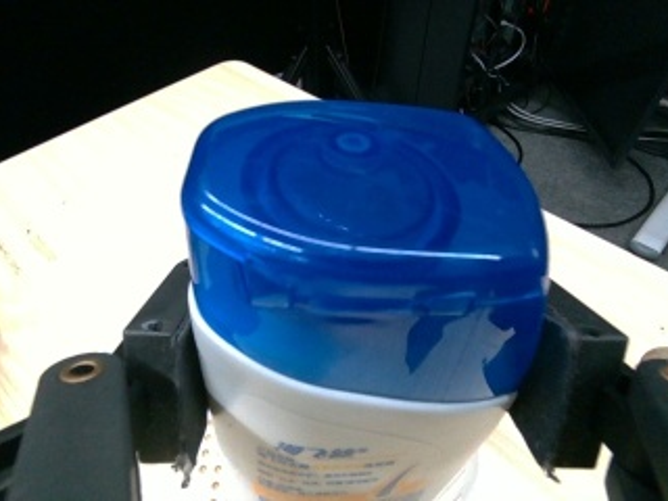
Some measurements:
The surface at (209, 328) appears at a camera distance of 0.07 meters.
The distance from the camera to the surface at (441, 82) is 1.29 meters.
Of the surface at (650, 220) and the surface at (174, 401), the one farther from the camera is the surface at (650, 220).
